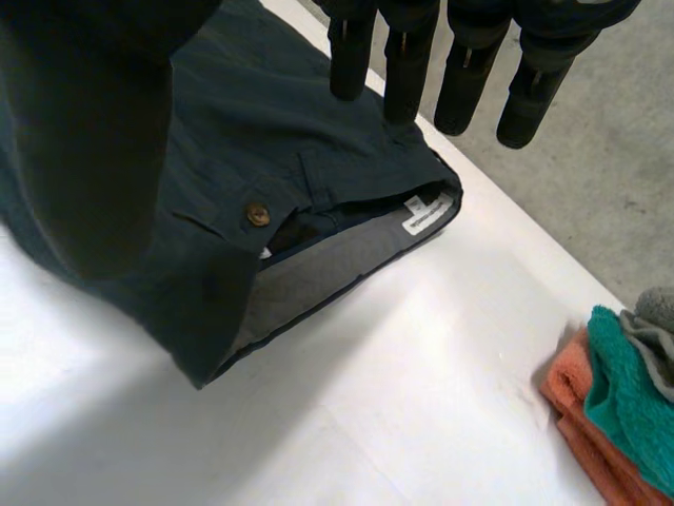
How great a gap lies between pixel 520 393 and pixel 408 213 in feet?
0.59

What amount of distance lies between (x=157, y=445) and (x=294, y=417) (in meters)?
0.07

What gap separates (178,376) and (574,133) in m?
0.62

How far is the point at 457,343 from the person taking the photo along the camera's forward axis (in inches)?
13.39

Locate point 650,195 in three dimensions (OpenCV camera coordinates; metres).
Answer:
(0.438, -0.075, 0.567)

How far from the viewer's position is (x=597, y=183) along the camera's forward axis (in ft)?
1.96

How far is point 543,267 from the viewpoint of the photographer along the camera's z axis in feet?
1.79

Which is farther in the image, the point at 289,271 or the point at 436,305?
the point at 436,305

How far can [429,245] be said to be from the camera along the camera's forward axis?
41.7cm

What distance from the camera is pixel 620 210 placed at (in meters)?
0.59

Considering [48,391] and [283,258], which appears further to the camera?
[283,258]

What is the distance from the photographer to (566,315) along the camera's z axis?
19.00 inches

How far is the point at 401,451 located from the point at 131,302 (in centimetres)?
17.6

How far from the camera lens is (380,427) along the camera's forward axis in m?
0.25

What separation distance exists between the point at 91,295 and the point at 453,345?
26.0 centimetres

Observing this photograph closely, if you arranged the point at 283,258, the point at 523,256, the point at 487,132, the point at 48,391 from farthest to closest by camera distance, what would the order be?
the point at 487,132 > the point at 523,256 > the point at 283,258 > the point at 48,391

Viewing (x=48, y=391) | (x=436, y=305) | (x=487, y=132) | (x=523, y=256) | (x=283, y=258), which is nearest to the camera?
(x=48, y=391)

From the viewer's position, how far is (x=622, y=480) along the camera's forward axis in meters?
0.30

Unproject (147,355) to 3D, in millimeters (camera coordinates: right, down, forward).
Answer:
(-93, 53, 208)

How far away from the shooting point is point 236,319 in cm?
22.3

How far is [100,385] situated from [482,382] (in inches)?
10.49

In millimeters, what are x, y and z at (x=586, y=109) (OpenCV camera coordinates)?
(353, -196, 575)

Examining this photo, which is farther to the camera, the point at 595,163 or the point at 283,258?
the point at 595,163
